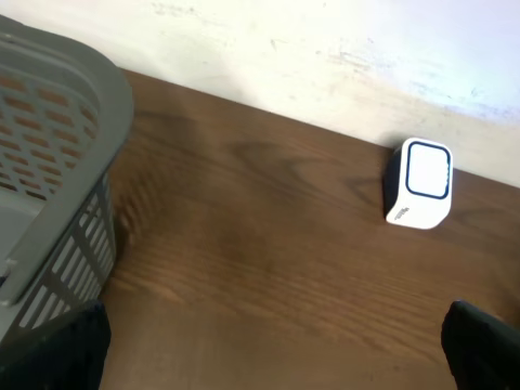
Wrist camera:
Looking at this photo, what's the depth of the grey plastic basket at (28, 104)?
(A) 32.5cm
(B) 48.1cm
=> A
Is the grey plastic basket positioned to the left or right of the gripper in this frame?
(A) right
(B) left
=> B
